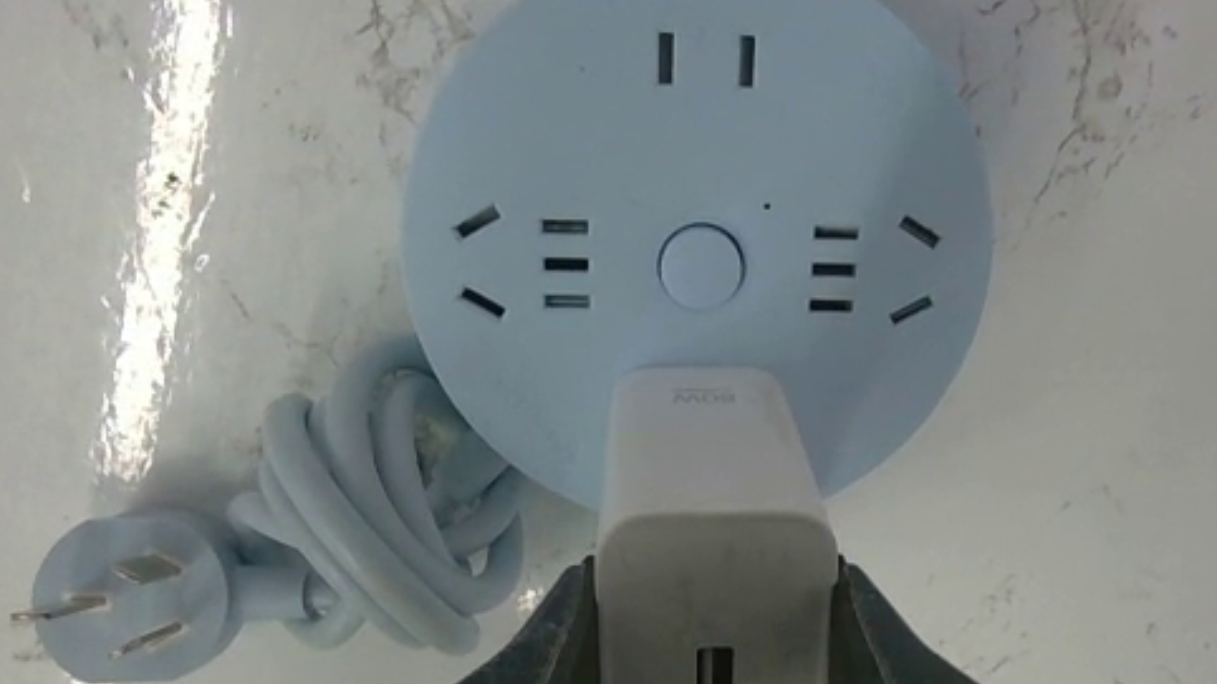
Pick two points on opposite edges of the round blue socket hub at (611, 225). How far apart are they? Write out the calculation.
True span ≈ 9.9 cm
Endpoints: (405, 239), (987, 202)
Span in pixels = √((987 − 405)² + (239 − 202)²) = 583 px
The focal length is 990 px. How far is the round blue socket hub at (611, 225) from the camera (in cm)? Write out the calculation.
Depth = focal length × true span ÷ span in pixels = 990 × 9.9 ÷ 583 = 16.8 cm
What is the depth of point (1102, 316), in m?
0.205
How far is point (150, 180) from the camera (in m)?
0.184
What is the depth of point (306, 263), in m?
0.192
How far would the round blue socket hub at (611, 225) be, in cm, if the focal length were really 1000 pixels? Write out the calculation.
Depth = focal length × true span ÷ span in pixels = 1000 × 9.9 ÷ 583 = 17.0 cm
